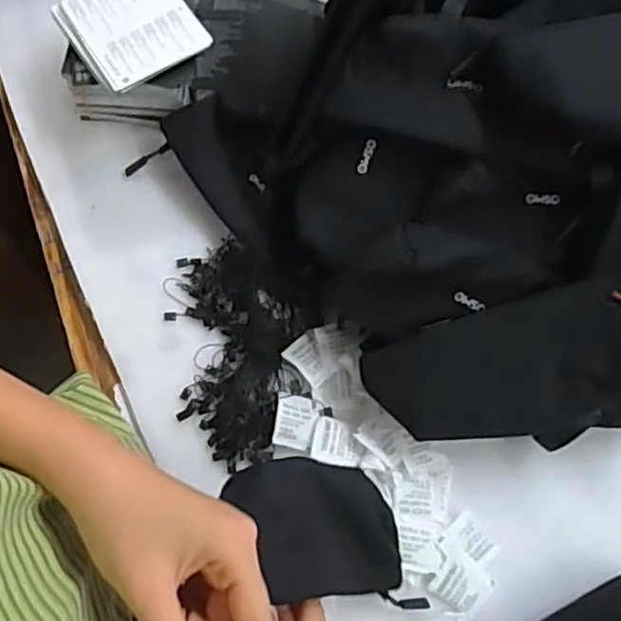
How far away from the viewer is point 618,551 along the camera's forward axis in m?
0.57

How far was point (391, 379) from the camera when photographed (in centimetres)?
53.7

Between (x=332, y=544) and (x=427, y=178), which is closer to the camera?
(x=332, y=544)

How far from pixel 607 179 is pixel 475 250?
108mm

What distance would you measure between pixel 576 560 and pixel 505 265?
0.799 feet

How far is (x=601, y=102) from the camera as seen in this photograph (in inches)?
20.56

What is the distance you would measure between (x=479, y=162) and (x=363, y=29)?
13.0 centimetres

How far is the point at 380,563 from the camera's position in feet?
1.62

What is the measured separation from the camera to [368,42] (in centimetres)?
54.0

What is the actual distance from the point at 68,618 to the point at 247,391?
0.29 m

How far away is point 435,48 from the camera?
55.2cm

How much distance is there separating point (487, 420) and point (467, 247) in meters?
0.13

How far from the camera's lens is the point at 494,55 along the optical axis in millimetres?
546

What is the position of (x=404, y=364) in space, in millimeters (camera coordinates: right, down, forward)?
(69, 43, 537)

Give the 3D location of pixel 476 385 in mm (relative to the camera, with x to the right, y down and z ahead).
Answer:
(120, 58, 528)

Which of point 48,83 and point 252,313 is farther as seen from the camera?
point 48,83

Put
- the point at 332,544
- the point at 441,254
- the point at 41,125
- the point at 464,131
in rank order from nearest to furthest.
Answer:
the point at 332,544
the point at 441,254
the point at 464,131
the point at 41,125

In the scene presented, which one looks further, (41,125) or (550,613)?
(41,125)

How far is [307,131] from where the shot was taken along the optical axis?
1.845 feet

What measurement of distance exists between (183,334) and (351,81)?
0.771 feet

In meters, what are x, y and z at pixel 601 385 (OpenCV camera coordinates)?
(0.204, 0.057, 0.521)

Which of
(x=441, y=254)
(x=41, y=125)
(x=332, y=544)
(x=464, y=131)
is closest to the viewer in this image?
(x=332, y=544)

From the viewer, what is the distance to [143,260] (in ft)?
1.97
